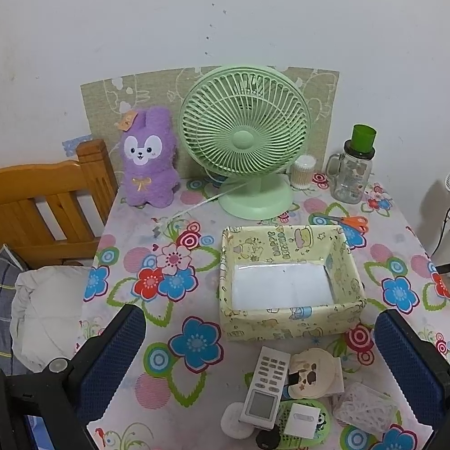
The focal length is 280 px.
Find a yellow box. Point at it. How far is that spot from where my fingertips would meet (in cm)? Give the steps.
Where the fingertips would meet: pixel (257, 299), depth ≈ 13.1 cm
Yellow box: pixel (251, 245), depth ≈ 45.9 cm
Forward = object depth - fingertip depth = 45.9 - 13.1 = 32.8 cm
Right of the fingertips ≈ -1.2 cm
Down from the fingertips ≈ -0.5 cm
Total distance = sqrt(forward^2 + right^2 + down^2) = sqrt(32.8^2 + (-1.2)^2 + (-0.5)^2) = 32.8 cm
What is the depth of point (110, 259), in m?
0.497
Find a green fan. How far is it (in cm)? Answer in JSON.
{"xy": [243, 124], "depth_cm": 39.7}
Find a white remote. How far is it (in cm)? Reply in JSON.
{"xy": [261, 405], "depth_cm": 30.0}
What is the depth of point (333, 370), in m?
0.322
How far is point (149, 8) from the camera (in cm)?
39.3
